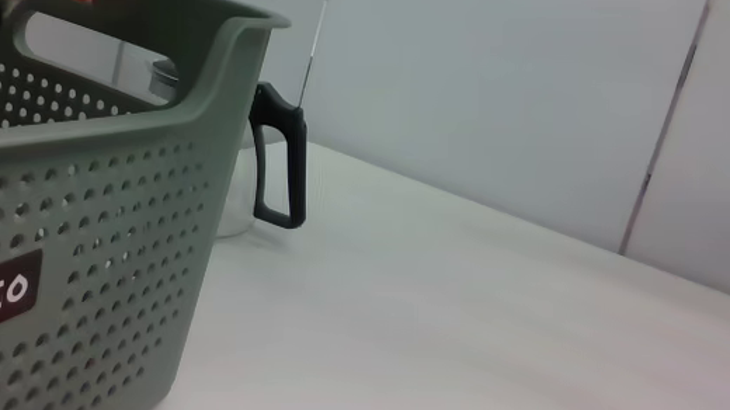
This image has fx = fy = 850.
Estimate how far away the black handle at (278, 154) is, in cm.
65.7
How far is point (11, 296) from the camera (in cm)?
27.2
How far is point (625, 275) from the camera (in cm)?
81.2
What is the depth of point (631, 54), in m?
0.864
